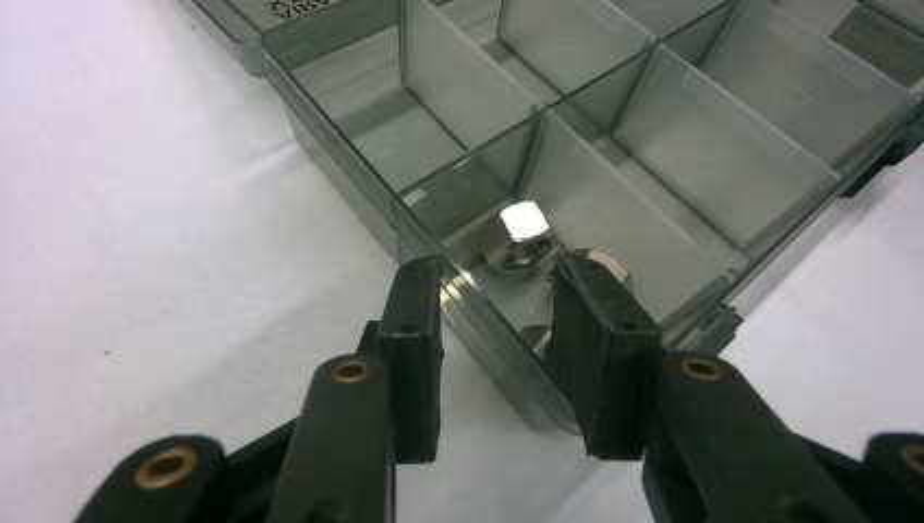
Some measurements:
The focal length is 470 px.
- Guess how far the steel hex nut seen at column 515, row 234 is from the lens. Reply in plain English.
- About 0.120 metres.
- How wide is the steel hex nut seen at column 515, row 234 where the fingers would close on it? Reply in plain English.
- Something like 0.020 metres.
